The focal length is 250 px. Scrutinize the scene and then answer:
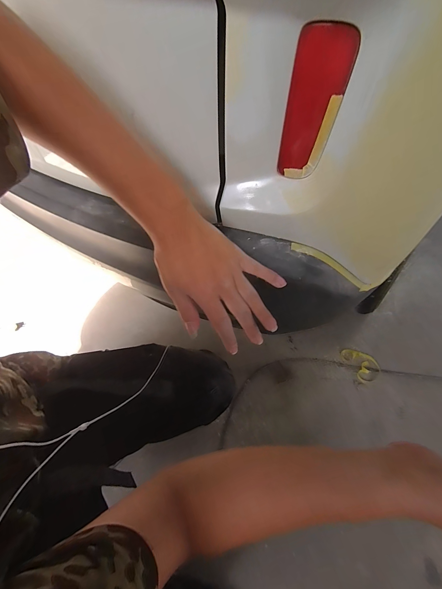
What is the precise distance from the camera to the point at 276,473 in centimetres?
27.3

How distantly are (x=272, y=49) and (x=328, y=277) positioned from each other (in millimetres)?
245

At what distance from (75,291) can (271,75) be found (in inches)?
41.55

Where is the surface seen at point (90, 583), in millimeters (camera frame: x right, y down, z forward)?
(-102, 227, 194)

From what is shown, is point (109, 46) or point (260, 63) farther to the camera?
point (109, 46)

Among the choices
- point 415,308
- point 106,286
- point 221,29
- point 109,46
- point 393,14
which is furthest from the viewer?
point 106,286

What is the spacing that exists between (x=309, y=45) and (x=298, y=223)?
15.2 cm

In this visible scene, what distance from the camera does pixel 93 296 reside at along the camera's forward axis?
3.547ft

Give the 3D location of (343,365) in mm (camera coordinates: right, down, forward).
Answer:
(397, 233, 813)

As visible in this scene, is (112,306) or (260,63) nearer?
(260,63)

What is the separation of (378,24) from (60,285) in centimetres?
113.2

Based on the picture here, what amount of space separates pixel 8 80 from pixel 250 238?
25.9 centimetres

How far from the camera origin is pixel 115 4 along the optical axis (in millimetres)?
225

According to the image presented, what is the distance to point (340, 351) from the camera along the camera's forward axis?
841 millimetres

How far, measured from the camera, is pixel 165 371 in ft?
1.753

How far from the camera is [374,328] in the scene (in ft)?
2.862

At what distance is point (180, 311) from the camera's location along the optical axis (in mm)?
301

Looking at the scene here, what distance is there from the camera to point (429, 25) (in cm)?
18.7

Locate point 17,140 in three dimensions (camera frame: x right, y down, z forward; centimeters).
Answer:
(-16.5, -12.5, 21.2)

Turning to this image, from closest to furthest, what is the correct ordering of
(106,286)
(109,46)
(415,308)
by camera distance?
1. (109,46)
2. (415,308)
3. (106,286)

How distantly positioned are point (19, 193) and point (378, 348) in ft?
3.385

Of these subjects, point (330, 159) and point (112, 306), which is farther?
point (112, 306)

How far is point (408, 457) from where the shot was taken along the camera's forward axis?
232mm
